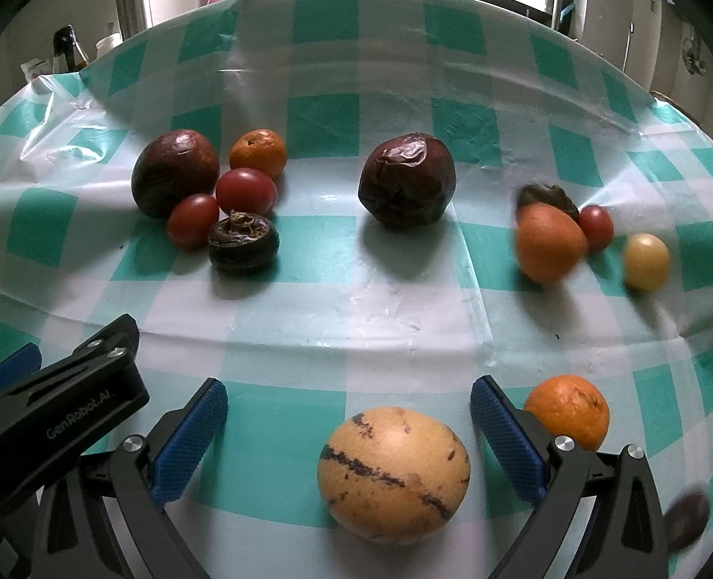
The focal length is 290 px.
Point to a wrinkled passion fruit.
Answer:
(407, 180)

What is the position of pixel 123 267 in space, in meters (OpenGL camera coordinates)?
(-0.169, 0.017, -0.163)

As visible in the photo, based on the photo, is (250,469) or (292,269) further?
(292,269)

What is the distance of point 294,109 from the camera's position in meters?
0.20

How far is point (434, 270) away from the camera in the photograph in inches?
6.36

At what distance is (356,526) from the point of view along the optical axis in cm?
6.0

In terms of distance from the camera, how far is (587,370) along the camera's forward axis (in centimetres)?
12.0

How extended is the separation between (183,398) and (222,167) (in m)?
0.18

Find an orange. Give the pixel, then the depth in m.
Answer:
(567, 410), 0.078 m

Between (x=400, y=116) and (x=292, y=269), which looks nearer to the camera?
(x=292, y=269)

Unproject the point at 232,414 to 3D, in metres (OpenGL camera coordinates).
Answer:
(-0.054, -0.054, -0.110)

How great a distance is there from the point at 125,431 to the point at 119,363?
0.06 m

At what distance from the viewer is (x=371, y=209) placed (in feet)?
0.56

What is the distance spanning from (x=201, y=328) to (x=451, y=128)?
22.7cm

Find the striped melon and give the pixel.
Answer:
(392, 473)

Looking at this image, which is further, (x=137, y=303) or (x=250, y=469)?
(x=137, y=303)

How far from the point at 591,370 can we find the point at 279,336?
0.17 meters

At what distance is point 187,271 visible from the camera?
6.31 inches

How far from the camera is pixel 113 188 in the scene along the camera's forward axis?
16.1cm

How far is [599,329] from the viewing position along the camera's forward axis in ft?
0.45
